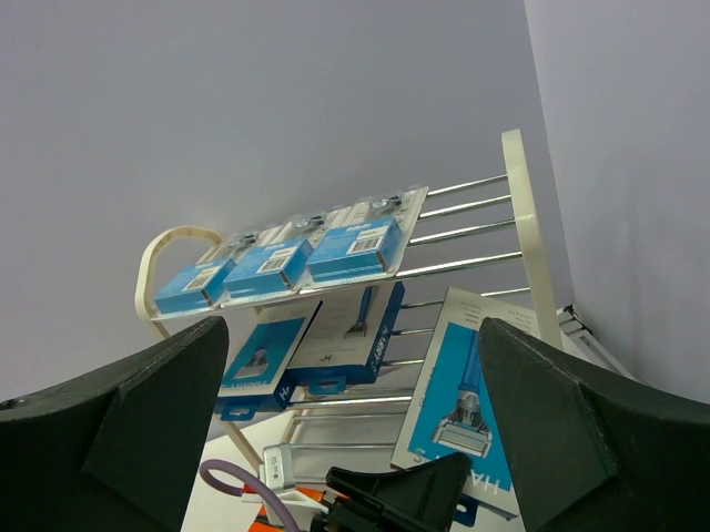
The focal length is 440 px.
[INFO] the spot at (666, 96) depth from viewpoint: 0.413 meters
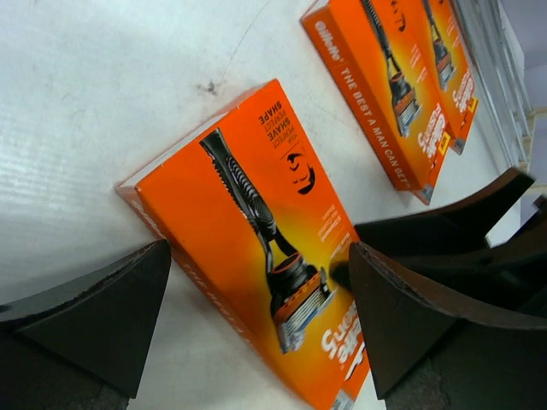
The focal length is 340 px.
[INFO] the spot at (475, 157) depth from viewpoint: 0.472 meters
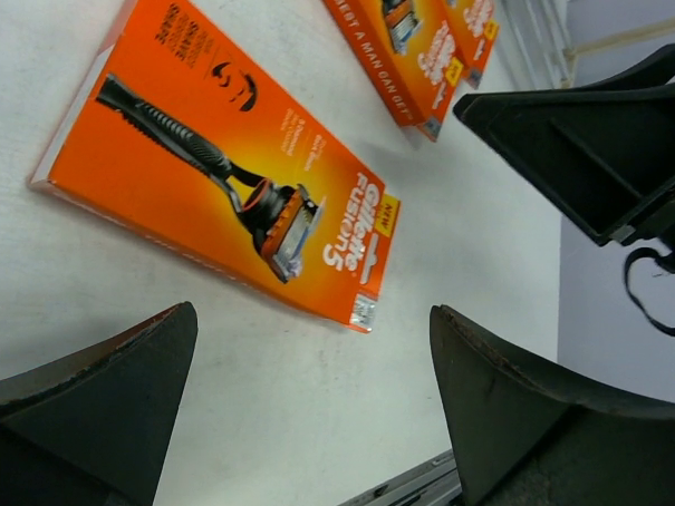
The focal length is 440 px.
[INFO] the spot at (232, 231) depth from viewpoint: 0.202 meters
